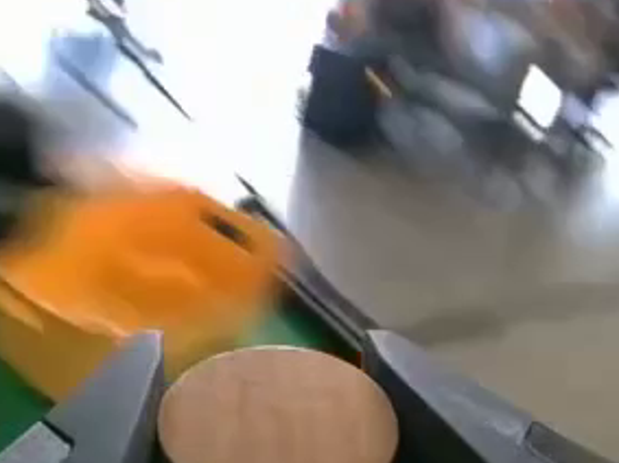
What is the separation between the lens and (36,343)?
397 mm

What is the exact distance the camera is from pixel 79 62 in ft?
12.169

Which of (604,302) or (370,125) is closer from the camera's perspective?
(604,302)

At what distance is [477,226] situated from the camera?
3.073 m

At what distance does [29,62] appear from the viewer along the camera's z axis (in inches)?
138.31

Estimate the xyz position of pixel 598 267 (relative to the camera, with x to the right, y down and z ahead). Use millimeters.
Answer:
(1105, 142, 2921)

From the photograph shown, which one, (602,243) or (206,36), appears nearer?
(602,243)

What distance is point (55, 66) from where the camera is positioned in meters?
3.604

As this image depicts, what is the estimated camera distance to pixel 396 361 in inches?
3.70

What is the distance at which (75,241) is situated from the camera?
1.631ft

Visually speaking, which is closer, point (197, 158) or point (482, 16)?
point (197, 158)

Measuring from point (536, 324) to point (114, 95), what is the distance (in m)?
2.286

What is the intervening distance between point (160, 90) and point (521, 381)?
2458mm

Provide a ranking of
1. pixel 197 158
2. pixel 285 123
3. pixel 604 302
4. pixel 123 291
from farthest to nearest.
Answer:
1. pixel 285 123
2. pixel 197 158
3. pixel 604 302
4. pixel 123 291

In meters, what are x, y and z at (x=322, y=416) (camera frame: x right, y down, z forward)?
(0.001, 0.022, 0.087)

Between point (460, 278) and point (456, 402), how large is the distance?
2.565 meters

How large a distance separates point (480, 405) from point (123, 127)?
3.280 metres

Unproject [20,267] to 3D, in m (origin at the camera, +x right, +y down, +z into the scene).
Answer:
(-0.196, 0.024, 0.461)

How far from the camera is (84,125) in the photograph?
3107 mm

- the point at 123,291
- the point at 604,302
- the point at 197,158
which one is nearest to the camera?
the point at 123,291

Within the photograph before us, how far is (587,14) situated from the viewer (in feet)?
11.430

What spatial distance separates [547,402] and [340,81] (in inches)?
76.30

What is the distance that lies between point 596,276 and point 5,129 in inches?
114.55
